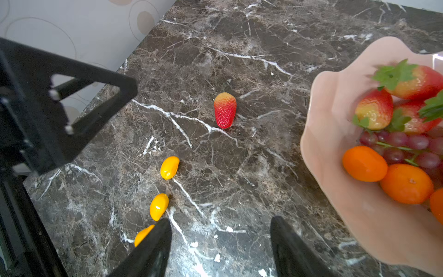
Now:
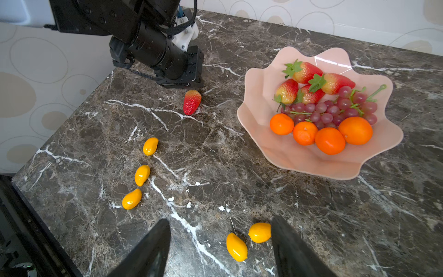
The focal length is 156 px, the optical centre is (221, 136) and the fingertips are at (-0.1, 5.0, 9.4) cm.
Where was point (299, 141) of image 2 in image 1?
[395, 197]
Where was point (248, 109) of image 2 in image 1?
[313, 134]
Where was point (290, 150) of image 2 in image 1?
[378, 210]
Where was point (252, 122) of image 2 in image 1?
[317, 155]
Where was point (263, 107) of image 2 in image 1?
[331, 131]
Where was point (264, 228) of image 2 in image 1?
out of view
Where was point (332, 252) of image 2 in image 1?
out of view
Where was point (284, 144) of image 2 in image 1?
[366, 197]
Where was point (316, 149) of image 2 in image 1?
[425, 215]
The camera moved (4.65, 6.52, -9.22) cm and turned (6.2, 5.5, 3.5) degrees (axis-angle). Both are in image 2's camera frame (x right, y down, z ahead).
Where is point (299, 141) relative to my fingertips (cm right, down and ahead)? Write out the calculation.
Match in image 1: (395, 197)
Lens distortion: small
Corrected for the turn = (395, 197) rotated by (-6.2, -5.5, -3.5) degrees = (374, 200)
Disparity in x = 374 − 299 = 75 px
Pixels from centre = 374 − 221 = 153 px
Depth = (focal length × move right − pixels from centre × move ahead) ÷ disparity = (156 × 4.65 − 153 × (-9.22)) ÷ 75 = (725.4 − (-1410.66)) ÷ 75 = 2136.06 ÷ 75 = 28.5 cm
Right of the camera = (x − centre x) × depth ÷ focal length = (299 − 221) × 28.5 ÷ 156 = 14.2 cm
Down from the camera = (y − centre y) × depth ÷ focal length = (141 − 136) × 28.5 ÷ 156 = 0.9 cm
Offset = (right, down, depth) − fingertips = (14.2, 0.9, 28.5) − (-0.1, 5.0, 9.4) = (14.3, -4.1, 19.1) cm
Would the fingertips close on that exact spot? no
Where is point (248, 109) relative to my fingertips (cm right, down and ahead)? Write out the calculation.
Match in image 1: (313, 134)
Lens distortion: small
Corrected for the turn = (313, 134) rotated by (-6.2, -5.5, -3.5) degrees = (294, 146)
Disparity in x = 294 − 248 = 46 px
Pixels from centre = 294 − 221 = 73 px
Depth = (focal length × move right − pixels from centre × move ahead) ÷ disparity = (156 × 4.65 − 73 × (-9.22)) ÷ 46 = (725.4 − (-673.06)) ÷ 46 = 1398.46 ÷ 46 = 30.4 cm
Right of the camera ≈ 5.3 cm
Down from the camera ≈ -5.0 cm
Offset = (right, down, depth) − fingertips = (5.3, -5.0, 30.4) − (-0.1, 5.0, 9.4) = (5.4, -10.0, 21.0) cm
Would the fingertips close on that exact spot? no
